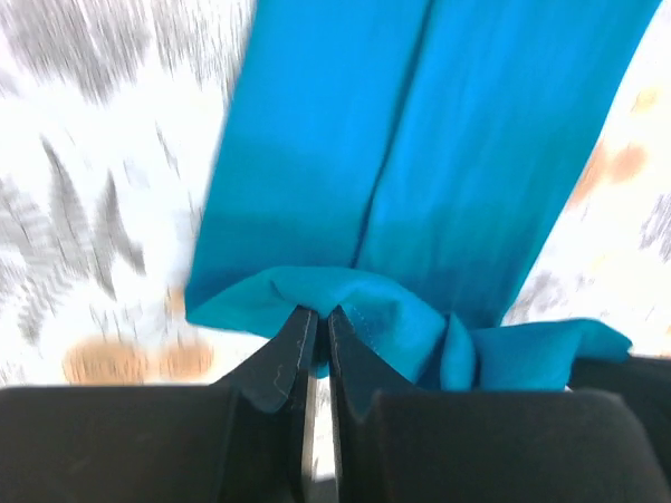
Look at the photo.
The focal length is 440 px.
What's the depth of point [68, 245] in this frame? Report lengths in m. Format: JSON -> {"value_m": 0.193}
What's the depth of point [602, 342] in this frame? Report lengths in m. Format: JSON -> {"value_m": 0.194}
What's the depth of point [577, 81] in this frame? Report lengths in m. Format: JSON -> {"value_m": 0.239}
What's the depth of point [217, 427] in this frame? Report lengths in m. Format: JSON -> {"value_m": 0.031}
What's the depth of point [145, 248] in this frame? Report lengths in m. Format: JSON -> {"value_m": 0.205}
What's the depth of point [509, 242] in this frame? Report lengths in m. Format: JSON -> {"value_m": 0.270}
